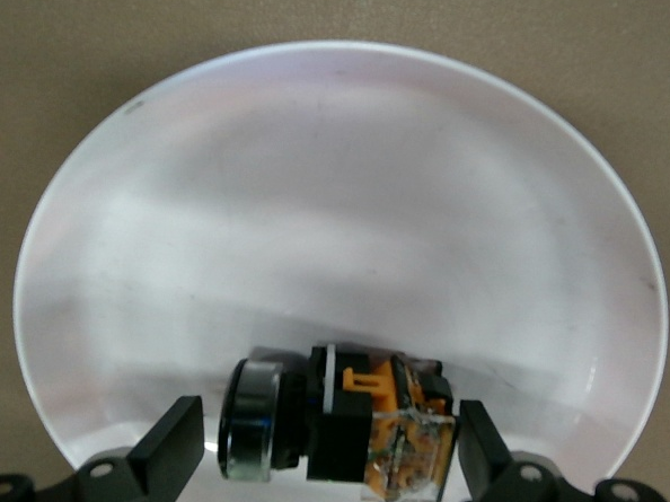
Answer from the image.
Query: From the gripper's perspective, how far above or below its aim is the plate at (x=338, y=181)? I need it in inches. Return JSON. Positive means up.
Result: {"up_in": 3.3}
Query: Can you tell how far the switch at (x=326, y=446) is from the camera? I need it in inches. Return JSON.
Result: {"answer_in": 4.8}
